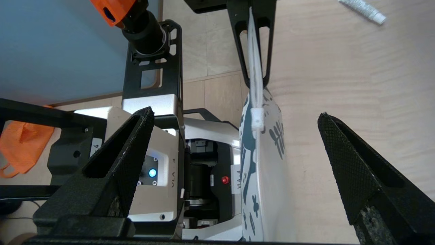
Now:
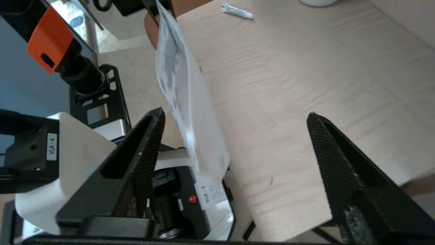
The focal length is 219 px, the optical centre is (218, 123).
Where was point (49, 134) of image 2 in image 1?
[93, 140]
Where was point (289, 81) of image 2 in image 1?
[409, 148]
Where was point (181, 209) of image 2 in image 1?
[212, 185]
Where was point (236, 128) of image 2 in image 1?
[312, 191]
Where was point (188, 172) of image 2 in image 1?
[228, 151]
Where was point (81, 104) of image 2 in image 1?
[137, 63]
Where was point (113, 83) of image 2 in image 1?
[174, 46]
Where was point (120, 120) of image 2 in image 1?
[172, 95]
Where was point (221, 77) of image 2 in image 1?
[310, 106]
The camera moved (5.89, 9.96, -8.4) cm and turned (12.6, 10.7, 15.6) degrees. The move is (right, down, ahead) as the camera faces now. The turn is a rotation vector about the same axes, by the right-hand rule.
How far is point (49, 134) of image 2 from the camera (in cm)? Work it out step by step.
Match in image 1: (93, 140)
Lens distortion: small
Corrected for the turn = (93, 140) rotated by (-12.6, -10.7, -15.6) degrees = (40, 243)
Disparity in y = 243 − 134 = 109 px
Pixels from centre = 243 − 123 = 120 px
Depth = (focal length × move down − pixels from centre × move ahead) ÷ disparity = (219 × 9.96 − 120 × (-8.4)) ÷ 109 = (2181.24 − (-1008)) ÷ 109 = 3189.24 ÷ 109 = 29.3 cm
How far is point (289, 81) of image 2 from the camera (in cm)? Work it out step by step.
Match in image 1: (409, 148)
Lens distortion: small
Corrected for the turn = (409, 148) rotated by (-12.6, -10.7, -15.6) degrees = (356, 149)
Disparity in y = 149 − 81 = 68 px
Pixels from centre = 149 − 123 = 26 px
Depth = (focal length × move down − pixels from centre × move ahead) ÷ disparity = (219 × 9.96 − 26 × (-8.4)) ÷ 68 = (2181.24 − (-218.4)) ÷ 68 = 2399.64 ÷ 68 = 35.3 cm
